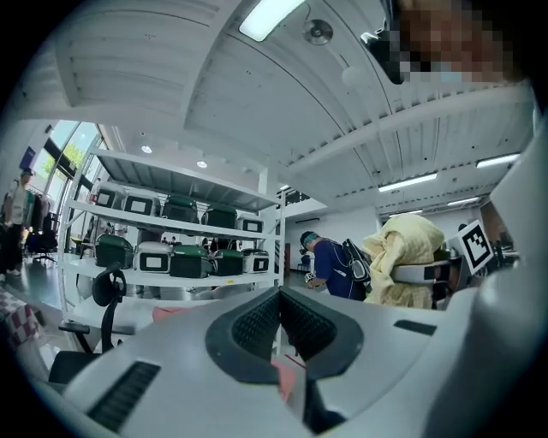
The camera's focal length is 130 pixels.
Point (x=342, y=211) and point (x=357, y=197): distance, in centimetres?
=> I get 112.8 centimetres.
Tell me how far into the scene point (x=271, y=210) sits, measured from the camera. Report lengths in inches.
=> Roughly 77.4 inches from the viewpoint.
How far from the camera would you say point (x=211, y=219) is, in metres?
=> It's about 1.051 metres away.
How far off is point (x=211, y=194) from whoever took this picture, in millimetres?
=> Looks like 1294 millimetres.
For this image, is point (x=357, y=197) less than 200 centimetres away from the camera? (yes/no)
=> no
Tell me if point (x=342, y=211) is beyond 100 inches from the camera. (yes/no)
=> yes
